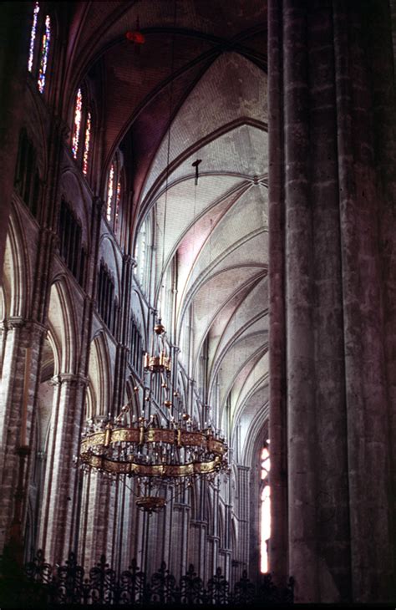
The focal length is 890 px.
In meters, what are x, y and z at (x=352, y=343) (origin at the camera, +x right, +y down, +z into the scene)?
(1.56, 0.39, 8.94)

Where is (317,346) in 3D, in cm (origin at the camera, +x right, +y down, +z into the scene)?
(125, 43, 930)

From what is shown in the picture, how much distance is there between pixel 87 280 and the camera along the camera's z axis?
22391 millimetres

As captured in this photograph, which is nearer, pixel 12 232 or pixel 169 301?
pixel 12 232

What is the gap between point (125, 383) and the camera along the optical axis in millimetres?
25562

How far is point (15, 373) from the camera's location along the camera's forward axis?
17453 mm

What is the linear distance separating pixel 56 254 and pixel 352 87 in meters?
11.1

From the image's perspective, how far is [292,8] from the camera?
10680 millimetres

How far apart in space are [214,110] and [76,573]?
19879mm

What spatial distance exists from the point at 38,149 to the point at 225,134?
31.2ft

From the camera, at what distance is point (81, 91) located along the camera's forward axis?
23.5 m

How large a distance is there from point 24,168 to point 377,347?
38.1 ft

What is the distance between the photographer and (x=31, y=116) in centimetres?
1903

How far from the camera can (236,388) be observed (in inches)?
1714

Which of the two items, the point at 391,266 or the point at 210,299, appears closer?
the point at 391,266

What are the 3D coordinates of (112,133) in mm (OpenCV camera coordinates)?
(-2341, -4693, 24281)

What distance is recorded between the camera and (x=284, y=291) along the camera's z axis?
1025 cm

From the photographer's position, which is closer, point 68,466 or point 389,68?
point 389,68

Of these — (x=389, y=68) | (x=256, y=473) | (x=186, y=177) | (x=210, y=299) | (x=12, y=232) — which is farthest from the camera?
(x=256, y=473)

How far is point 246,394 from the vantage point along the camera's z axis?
44188 millimetres

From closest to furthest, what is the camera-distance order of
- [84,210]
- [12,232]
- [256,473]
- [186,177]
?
[12,232], [84,210], [186,177], [256,473]

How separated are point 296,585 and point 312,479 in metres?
1.02

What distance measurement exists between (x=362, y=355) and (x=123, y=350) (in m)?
16.7
